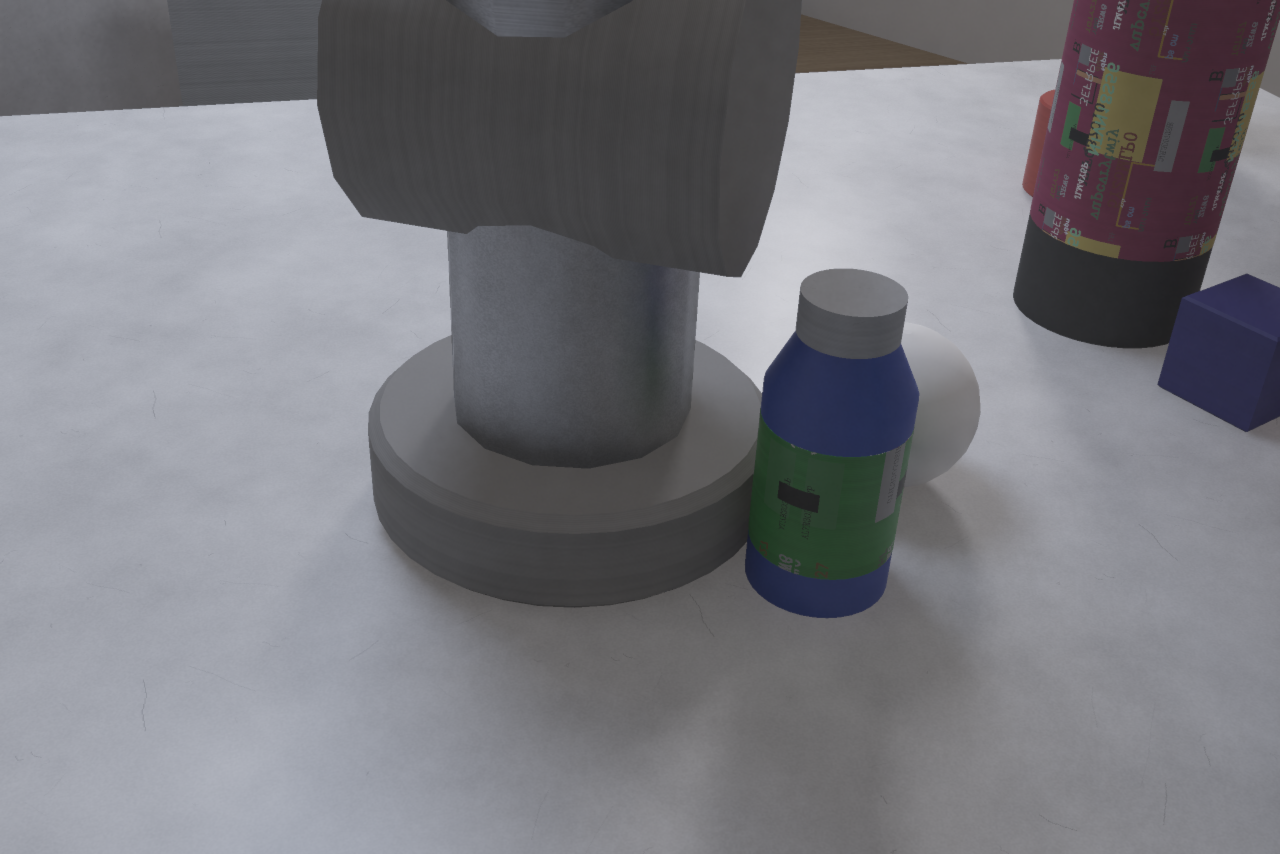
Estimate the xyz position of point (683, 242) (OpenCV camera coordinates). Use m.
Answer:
(0.011, -0.049, 0.351)

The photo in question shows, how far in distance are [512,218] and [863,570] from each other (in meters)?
0.147

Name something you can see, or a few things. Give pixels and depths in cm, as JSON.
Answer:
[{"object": "cube", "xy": [1228, 352], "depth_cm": 50.2}]

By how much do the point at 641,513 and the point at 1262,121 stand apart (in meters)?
0.605

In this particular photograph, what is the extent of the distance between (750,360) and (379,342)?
0.150 meters

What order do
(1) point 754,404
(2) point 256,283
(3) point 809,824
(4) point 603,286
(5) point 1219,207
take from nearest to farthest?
1. (3) point 809,824
2. (4) point 603,286
3. (1) point 754,404
4. (5) point 1219,207
5. (2) point 256,283

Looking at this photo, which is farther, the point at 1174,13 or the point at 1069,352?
the point at 1069,352

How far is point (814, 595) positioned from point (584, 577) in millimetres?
69

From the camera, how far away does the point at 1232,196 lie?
2.324 ft

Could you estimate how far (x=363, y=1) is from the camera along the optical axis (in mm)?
342

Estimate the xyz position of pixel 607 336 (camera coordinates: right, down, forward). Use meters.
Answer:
(-0.009, -0.026, 0.385)

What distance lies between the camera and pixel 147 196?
65.4 cm

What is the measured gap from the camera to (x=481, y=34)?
33.4 centimetres

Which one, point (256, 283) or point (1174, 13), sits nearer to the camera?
point (1174, 13)

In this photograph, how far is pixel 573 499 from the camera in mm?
394

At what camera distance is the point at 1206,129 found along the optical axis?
510 mm

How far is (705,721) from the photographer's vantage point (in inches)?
14.47

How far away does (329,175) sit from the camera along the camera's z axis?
2.248ft
